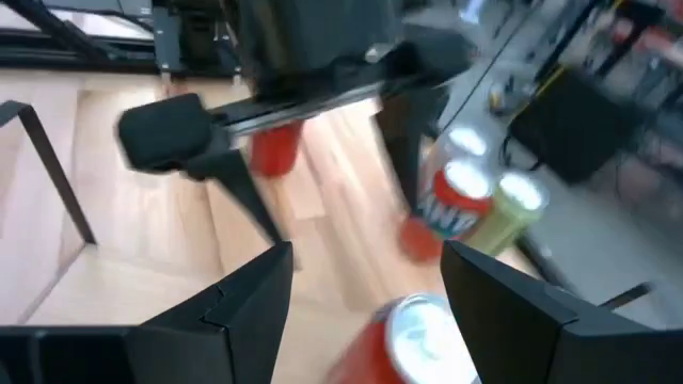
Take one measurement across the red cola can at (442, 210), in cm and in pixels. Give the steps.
Real size ≈ 13.1 cm
Endpoints: (403, 250), (485, 168)
Size in pixels = √((485 − 403)² + (250 − 168)²) = 116 px
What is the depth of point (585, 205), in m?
2.128
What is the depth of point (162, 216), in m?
0.371
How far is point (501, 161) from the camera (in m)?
2.197
